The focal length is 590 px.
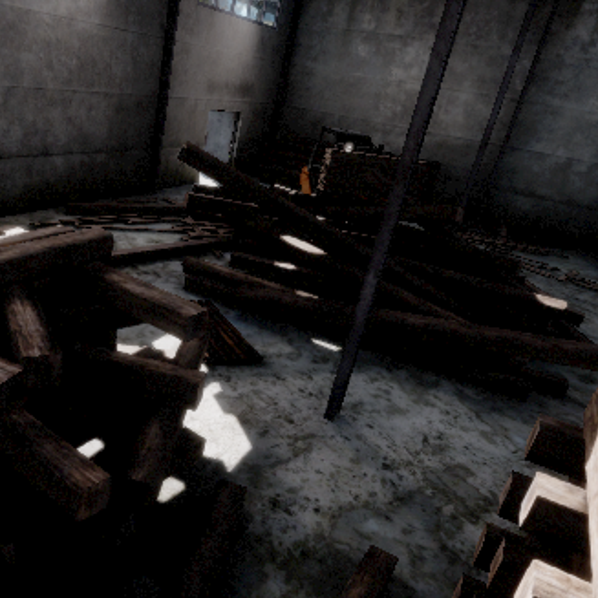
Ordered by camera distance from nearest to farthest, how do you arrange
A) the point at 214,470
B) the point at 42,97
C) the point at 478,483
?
the point at 214,470
the point at 478,483
the point at 42,97

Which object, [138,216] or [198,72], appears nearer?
[138,216]

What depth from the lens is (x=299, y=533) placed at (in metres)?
4.94

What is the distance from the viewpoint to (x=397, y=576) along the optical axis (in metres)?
4.78

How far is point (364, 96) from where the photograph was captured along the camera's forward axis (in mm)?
21821

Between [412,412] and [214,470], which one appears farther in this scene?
[412,412]

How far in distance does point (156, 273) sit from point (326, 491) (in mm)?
5854

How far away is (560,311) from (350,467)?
5006mm

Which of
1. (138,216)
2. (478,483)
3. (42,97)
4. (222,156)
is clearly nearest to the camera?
(478,483)

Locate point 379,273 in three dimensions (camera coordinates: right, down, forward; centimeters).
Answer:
(78, -24, 644)

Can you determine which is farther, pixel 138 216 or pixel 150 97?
pixel 150 97

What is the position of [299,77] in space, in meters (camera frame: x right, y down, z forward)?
(-0.22, -7.95, 22.39)

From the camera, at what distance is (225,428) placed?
242 inches

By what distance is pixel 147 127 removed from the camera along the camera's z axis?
15367 millimetres

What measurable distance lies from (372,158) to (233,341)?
8506 millimetres

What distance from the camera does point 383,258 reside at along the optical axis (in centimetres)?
619

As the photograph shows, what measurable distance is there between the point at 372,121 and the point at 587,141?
652cm

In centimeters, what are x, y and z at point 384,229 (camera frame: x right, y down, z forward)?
(78, -66, 611)

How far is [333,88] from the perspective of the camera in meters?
22.1

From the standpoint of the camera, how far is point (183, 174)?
17895 mm

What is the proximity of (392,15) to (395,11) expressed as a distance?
0.47 feet

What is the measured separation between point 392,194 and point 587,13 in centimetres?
1671

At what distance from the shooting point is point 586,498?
3164 millimetres
